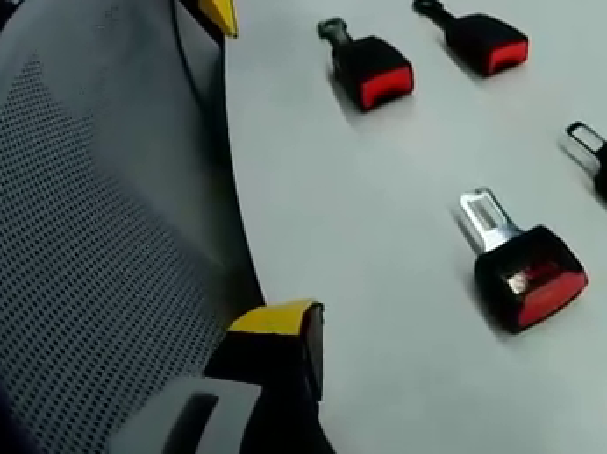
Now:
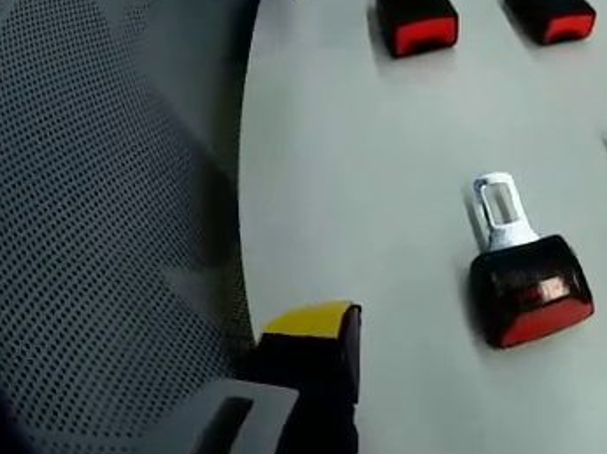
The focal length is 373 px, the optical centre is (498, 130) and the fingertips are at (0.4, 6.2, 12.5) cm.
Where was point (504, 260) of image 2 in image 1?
[501, 256]
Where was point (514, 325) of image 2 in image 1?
[524, 308]
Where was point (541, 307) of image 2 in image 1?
[543, 288]
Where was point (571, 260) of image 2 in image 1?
[558, 243]
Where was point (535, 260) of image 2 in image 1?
[528, 250]
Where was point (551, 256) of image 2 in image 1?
[541, 244]
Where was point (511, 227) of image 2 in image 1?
[499, 229]
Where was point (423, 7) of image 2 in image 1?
[378, 62]
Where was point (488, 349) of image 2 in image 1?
[506, 334]
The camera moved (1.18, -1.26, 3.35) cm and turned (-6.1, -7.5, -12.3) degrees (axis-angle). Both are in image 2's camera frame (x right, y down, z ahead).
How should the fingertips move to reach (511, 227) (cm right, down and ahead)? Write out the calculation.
Match in image 1: (499, 229)
Lens distortion: small
Without the rotation = (499, 229) rotated by (6.1, 7.5, 12.3) degrees = (531, 191)
Parallax in y = 191 - 227 = -36 px
Pixels from centre = 191 - 130 = 61 px
Depth = (focal length * move down - pixels from centre * move ahead) / parallax = (373 * (-1.26) - 61 * 3.35) / (-36) = (-469.98 - 204.35) / (-36) = -674.33 / (-36) = 18.7 cm
Right of the camera = (x - centre x) * depth / focal length = (511 - 498) * 18.7 / 373 = 0.7 cm
Down from the camera = (y - centre y) * depth / focal length = (227 - 130) * 18.7 / 373 = 4.9 cm
From the fingertips = (right, down, depth) - fingertips = (0.7, 4.9, 18.7) - (0.4, 6.2, 12.5) = (0.3, -1.3, 6.2) cm
Is that point where the fingertips would close? no
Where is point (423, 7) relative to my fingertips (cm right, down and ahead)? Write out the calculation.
Match in image 1: (378, 62)
Lens distortion: small
Without the rotation = (378, 62) rotated by (6.1, 7.5, 12.3) degrees = (448, 4)
Parallax in x = 448 - 423 = 25 px
Pixels from centre = 448 - 498 = -50 px
Depth = (focal length * move right - pixels from centre * move ahead) / parallax = (373 * 1.18 - (-50) * 3.35) / 25 = (440.14 - (-167.5)) / 25 = 607.64 / 25 = 24.3 cm
Right of the camera ~ -5.1 cm
Down from the camera ~ -8.4 cm
From the fingertips = (right, down, depth) - fingertips = (-5.1, -8.4, 24.3) - (0.4, 6.2, 12.5) = (-5.5, -14.6, 11.8) cm
Is that point where the fingertips would close? no
